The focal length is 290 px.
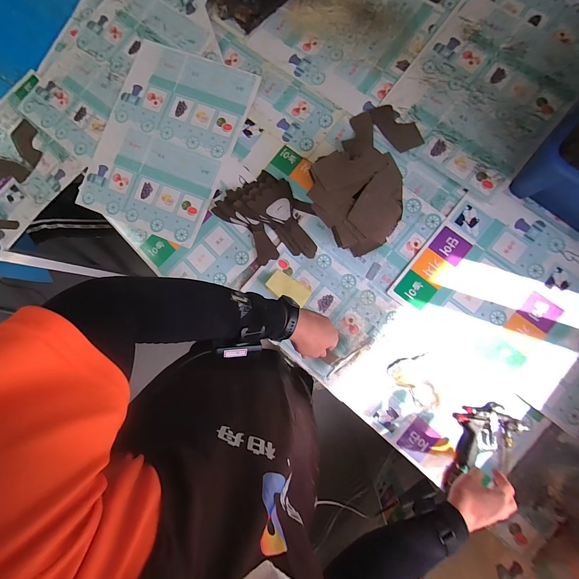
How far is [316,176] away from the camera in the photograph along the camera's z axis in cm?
66.2

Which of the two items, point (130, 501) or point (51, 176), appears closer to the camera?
point (130, 501)

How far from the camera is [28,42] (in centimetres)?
92.8

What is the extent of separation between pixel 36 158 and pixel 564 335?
1489 mm

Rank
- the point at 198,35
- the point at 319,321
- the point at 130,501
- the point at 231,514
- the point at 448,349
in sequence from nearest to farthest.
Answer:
the point at 130,501 → the point at 231,514 → the point at 319,321 → the point at 448,349 → the point at 198,35

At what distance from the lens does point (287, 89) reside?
0.82m

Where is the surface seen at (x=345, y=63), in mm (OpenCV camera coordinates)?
(157, -629, 802)

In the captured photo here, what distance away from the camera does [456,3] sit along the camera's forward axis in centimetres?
77.9

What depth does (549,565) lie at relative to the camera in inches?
24.34

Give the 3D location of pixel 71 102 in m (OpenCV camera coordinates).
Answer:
(-0.664, -0.570, 0.876)

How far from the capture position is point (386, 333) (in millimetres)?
719

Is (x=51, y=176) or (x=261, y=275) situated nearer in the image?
(x=261, y=275)

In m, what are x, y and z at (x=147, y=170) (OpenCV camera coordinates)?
(-0.409, -0.340, 0.827)

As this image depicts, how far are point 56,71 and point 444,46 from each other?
1.16 meters

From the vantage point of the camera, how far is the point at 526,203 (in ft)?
2.22

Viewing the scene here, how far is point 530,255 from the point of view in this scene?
2.170 ft

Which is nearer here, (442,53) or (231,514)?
(231,514)

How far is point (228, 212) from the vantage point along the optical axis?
2.556 feet

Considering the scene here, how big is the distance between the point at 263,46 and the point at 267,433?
100.6 cm

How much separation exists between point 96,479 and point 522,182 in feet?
3.09

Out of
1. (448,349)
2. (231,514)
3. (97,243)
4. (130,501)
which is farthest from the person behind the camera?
(97,243)

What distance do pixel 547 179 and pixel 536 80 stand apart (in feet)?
1.05

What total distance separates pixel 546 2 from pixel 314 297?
0.99 m
